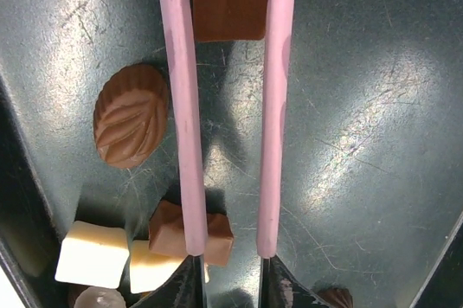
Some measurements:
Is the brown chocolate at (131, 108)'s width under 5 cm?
yes
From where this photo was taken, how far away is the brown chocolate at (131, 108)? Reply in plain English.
From the lens, the brown chocolate at (131, 108) is about 121 mm away.
